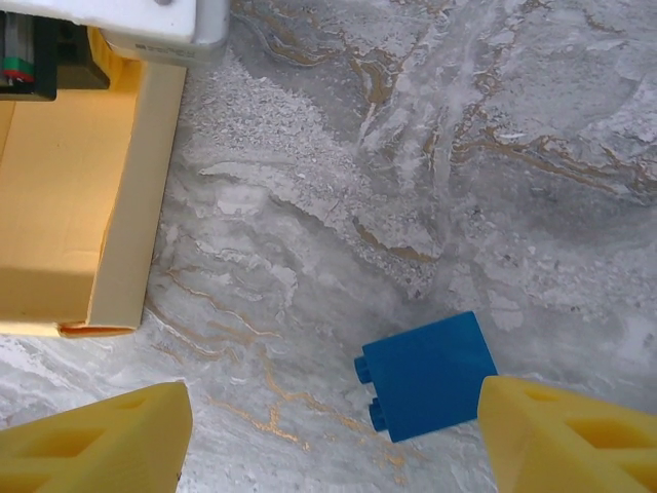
To center on the box @ (85,154), the arm must translate left.
The blue block @ (427,372) is positioned to the gripper's right.
Along the tool axis, the blue block @ (427,372) sits beyond the tool tip by 3 cm.
The camera depth at the box @ (85,154) is 21 cm.
